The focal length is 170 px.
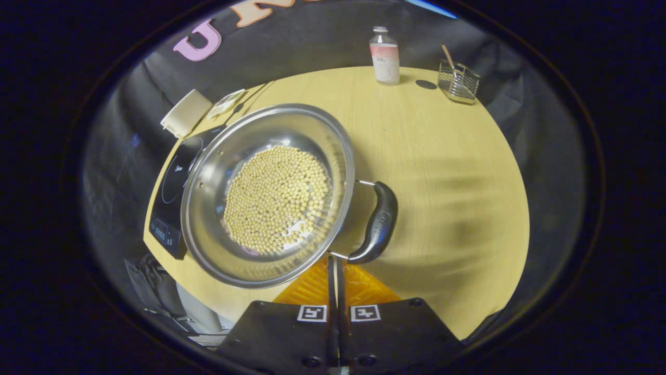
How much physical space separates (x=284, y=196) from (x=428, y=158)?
214mm

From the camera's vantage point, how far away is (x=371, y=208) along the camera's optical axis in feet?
0.643

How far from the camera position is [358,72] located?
0.351m

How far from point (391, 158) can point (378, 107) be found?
0.446 ft

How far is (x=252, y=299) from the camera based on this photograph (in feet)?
0.566

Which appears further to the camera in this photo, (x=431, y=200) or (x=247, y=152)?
(x=247, y=152)

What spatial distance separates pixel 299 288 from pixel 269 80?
0.681m

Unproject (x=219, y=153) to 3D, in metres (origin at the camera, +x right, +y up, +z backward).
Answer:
(-0.202, 0.075, -0.236)

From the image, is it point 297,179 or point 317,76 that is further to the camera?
point 317,76

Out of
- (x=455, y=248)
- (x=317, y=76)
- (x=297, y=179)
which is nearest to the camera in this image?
(x=455, y=248)

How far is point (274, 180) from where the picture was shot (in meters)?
0.232

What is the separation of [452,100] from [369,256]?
0.394 meters

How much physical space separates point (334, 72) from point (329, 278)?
55.2 centimetres

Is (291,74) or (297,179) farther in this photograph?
(291,74)

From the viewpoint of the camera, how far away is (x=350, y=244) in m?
0.184

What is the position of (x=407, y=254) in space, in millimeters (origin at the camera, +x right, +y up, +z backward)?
(84, -81, -164)

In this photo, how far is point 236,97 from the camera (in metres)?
0.436

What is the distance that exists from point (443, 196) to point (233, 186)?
0.321 m

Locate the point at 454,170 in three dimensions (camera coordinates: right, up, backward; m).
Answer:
(0.173, 0.035, -0.191)

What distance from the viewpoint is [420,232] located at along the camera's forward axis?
0.172 m

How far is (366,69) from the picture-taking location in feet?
1.167

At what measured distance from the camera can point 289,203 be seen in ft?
0.710

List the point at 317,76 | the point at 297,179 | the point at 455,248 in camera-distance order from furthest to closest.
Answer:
the point at 317,76
the point at 297,179
the point at 455,248
